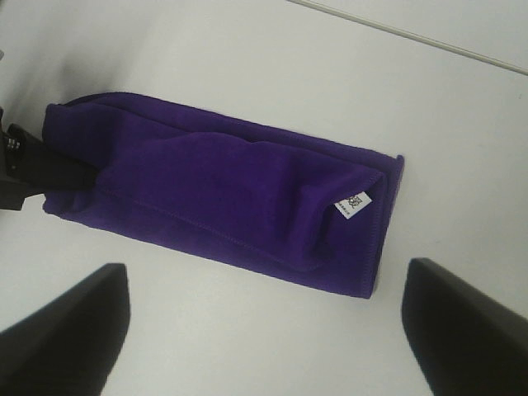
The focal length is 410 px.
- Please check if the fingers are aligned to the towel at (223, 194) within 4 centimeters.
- No.
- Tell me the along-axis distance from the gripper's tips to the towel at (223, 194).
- 22.0 centimeters.
